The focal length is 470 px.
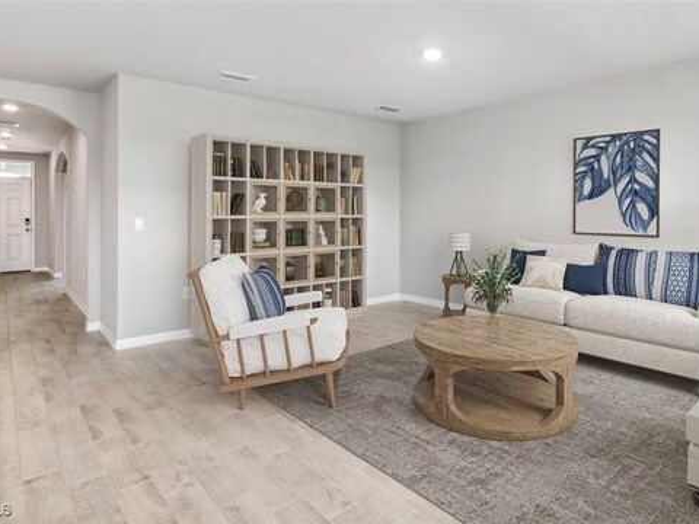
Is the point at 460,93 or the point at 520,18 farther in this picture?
the point at 460,93

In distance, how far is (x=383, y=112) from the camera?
6050 mm

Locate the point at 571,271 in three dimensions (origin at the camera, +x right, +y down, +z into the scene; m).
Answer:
(2.11, 0.09, 4.31)

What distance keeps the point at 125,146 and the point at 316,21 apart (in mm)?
2363

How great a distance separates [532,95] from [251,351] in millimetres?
4030

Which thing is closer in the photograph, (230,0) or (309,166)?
(230,0)

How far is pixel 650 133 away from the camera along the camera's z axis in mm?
4078

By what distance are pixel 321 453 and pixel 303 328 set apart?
0.82 metres

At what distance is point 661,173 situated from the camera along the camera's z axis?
4009 mm

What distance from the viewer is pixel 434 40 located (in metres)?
3.49

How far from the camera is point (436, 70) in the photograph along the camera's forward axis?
167 inches

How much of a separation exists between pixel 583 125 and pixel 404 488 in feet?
13.3

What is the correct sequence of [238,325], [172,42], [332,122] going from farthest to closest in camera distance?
[332,122] → [172,42] → [238,325]

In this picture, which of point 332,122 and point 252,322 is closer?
point 252,322

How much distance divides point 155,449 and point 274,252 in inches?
107

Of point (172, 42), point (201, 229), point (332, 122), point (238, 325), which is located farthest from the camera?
point (332, 122)

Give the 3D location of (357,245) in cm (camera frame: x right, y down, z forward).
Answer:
(11, -21, 595)

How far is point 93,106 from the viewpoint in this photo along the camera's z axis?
5.26 meters

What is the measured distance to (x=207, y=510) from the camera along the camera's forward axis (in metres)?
2.06

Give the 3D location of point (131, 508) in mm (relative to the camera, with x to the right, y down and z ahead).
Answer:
(-910, 1041, 2083)

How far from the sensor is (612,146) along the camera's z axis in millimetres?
4367

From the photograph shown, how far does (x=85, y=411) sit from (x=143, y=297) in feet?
5.81

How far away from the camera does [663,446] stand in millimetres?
2404
